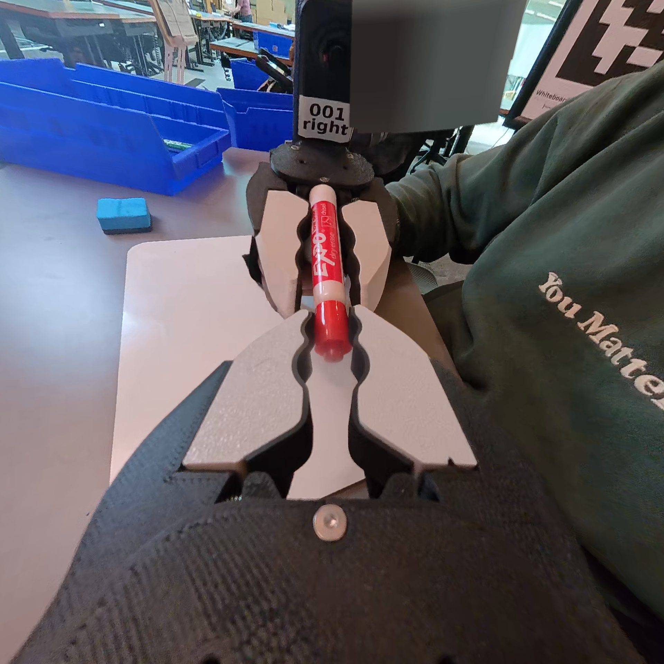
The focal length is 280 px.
Input: Find the depth of point <545, 10>. Tell me briefly.
Output: Roughly 146.6 in from the viewpoint.
Input: Find the depth of point <617, 516>. Tell me briefly.
Output: Roughly 6.0 in from the viewpoint.
Input: Find the depth of point <446, 202>. Tell me briefly.
Output: Roughly 14.8 in from the viewpoint.
Input: Find the depth of point <123, 26>. Tell me briefly.
Output: Roughly 113.7 in from the viewpoint.
Input: Find the depth of point <545, 431>. Tell me briefly.
Output: Roughly 7.5 in from the viewpoint.
Input: Find the depth of point <31, 122>. Tell me briefly.
Output: Roughly 14.2 in from the viewpoint.
Input: What's the range from the camera to point <164, 209>? Answer in a sentence.
Output: It's about 15.4 in away.
